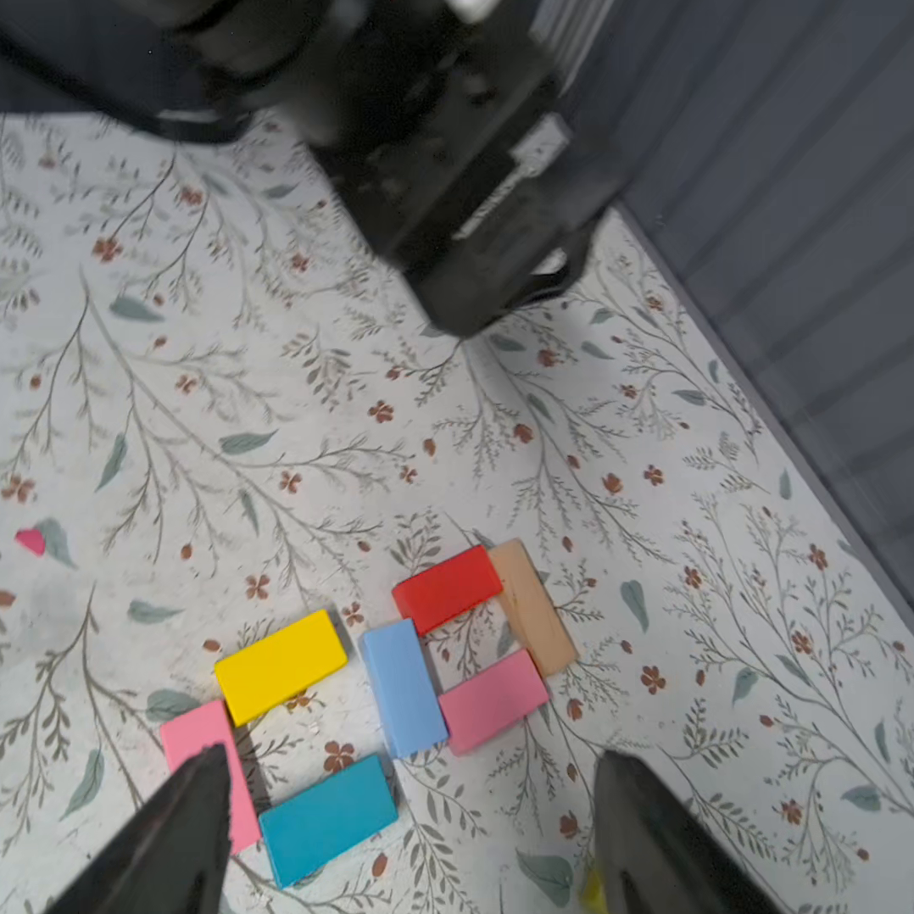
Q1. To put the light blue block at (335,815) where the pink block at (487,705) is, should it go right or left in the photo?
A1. Right.

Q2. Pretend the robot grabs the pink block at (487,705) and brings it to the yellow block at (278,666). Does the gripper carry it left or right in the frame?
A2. Left.

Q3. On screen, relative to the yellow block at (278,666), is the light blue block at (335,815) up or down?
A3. Down.

